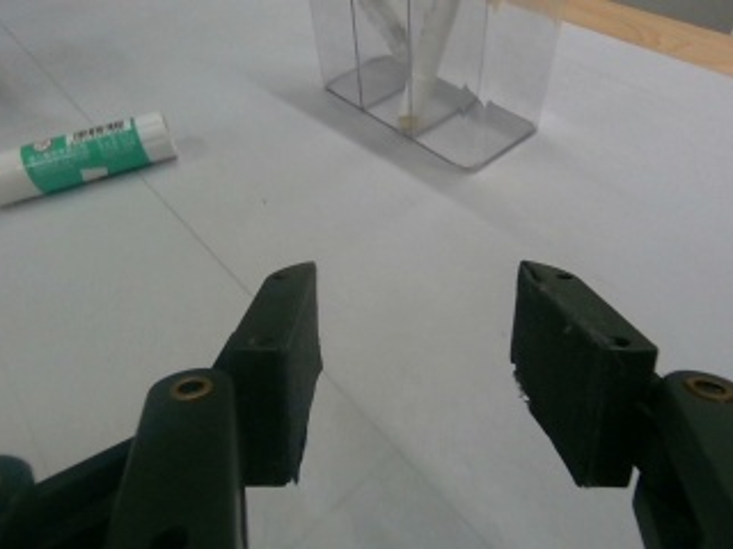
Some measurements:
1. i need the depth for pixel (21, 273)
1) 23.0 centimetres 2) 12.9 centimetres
1) 23.0 centimetres
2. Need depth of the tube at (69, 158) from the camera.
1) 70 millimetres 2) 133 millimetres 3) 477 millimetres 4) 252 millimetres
4) 252 millimetres
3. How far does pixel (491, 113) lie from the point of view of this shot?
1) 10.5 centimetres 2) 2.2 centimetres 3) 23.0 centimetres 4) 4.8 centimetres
3) 23.0 centimetres
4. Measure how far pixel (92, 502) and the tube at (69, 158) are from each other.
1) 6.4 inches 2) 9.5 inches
2) 9.5 inches
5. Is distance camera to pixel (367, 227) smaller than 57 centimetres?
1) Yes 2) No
1) Yes
